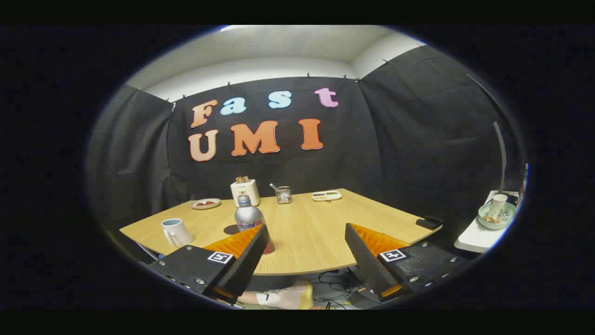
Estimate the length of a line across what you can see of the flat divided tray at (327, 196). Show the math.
Physical size ≈ 16.3 cm
Edge pixels: (312, 197), (341, 194)
Apparent size = sqrt((341 - 312)^2 + (197 - 194)^2) = 29 px
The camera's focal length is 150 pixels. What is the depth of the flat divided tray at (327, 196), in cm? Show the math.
Distance = focal length * physical size / apparent size = 150 * 16.3 / 29 = 84.3 cm
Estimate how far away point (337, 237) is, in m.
0.39
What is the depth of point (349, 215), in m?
0.54
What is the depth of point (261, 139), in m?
1.00
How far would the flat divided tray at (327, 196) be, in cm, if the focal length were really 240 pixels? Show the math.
Distance = focal length * physical size / apparent size = 240 * 16.3 / 29 = 134.9 cm
